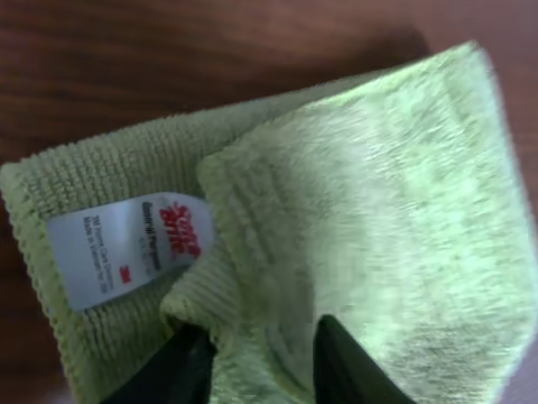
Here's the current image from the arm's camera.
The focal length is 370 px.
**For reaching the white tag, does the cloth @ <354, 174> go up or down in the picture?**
Down.

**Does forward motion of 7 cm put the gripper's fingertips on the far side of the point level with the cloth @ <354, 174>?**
Yes.

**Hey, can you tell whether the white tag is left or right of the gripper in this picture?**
Left.

